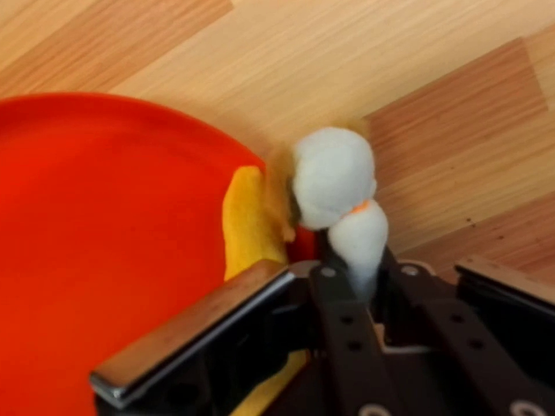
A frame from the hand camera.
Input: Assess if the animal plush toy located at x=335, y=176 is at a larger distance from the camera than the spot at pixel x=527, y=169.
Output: nope
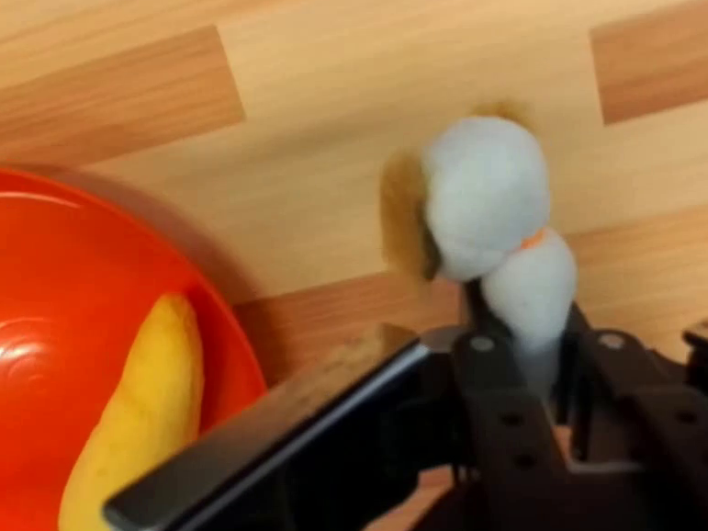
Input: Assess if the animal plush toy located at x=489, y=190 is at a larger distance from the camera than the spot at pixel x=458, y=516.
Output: yep
